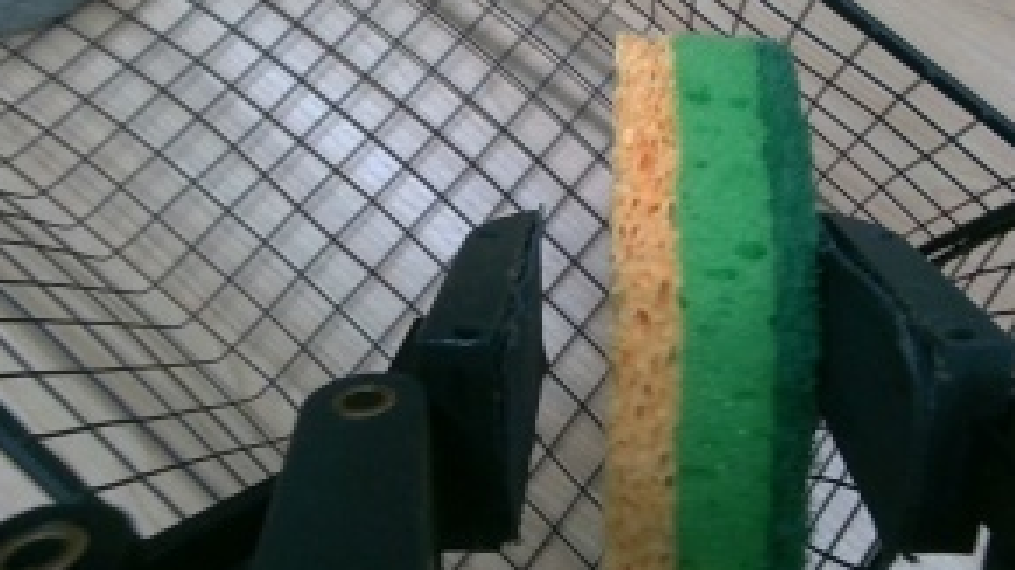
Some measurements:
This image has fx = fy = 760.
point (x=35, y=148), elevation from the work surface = 0 cm.
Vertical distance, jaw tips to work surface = 9 cm.
